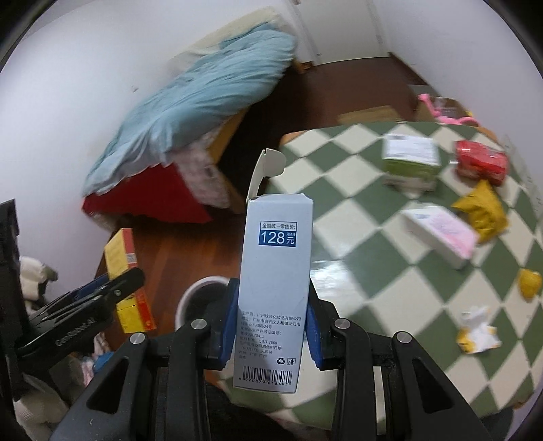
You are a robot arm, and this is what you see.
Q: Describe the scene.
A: A black two-fingered gripper is in front of a white remote control with a lit display, in a room with white walls and a dark reddish-brown floor. On the right, a table with a green-and-white checked top holds several small packets and boxes. A bed with a pale blue cover is at the back left.
Q: Say the depth of pixel (386, 276).
A: It's 242 mm away.
Q: nearer the camera? pixel (225, 116) or pixel (281, 225)
A: Pixel (281, 225) is closer.
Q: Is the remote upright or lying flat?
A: The remote is upright.
Q: Need the farther of the point at (273, 288) and the green-and-white checked cloth at (390, 278) from the camera.
A: It would be the green-and-white checked cloth.
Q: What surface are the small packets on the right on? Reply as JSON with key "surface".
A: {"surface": "green-and-white checked tabletop"}
Q: What is the Euclidean distance between the green-and-white checked cloth at (390, 278) and the point at (273, 288)?
A: They're about 213 mm apart.
